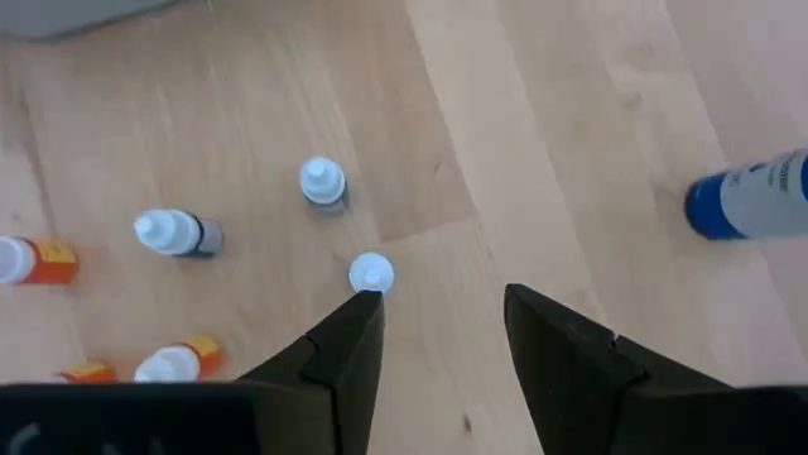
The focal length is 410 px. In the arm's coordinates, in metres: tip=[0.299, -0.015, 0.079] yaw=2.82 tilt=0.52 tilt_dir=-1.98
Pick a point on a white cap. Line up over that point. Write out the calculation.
White cap: pixel (373, 273)
Where the gripper would land: (420, 296)
Error right in the picture ≈ -0.022 m
Error up in the picture ≈ 0.009 m
Picture right, in the arm's axes = (cos(yaw), sin(yaw)) = (cos(2.82), sin(2.82)) = (-0.949, 0.316)
Picture up, in the arm's axes = (-sin(yaw), cos(yaw)) = (-0.316, -0.949)
Move = error right * picture right + error up * picture up = -0.022 * (-0.949, 0.316) + 0.009 * (-0.316, -0.949) = (0.018, -0.015) m
Target = tip + move = (0.299, -0.015) + (0.018, -0.015) = (0.317, -0.030) m
Distance to move = sqrt(0.018^2 + (-0.015)^2) = 0.023 m
Already lined up (within 0.02 m)? 0.023 >= 0.02, so no
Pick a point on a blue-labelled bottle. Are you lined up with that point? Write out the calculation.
Blue-labelled bottle: pixel (748, 196)
Where the gripper would land: (420, 296)
Error right in the picture ≈ 0.139 m
Error up in the picture ≈ 0.043 m
Picture right, in the arm's axes = (cos(yaw), sin(yaw)) = (cos(2.82), sin(2.82)) = (-0.949, 0.316)
Picture up, in the arm's axes = (-sin(yaw), cos(yaw)) = (-0.316, -0.949)
Move = error right * picture right + error up * picture up = 0.139 * (-0.949, 0.316) + 0.043 * (-0.316, -0.949) = (-0.145, 0.003) m
Target = tip + move = (0.299, -0.015) + (-0.145, 0.003) = (0.154, -0.012) m
Distance to move = sqrt((-0.145)^2 + 0.003^2) = 0.145 m
Lined up (within 0.02 m)? 0.145 >= 0.02, so no
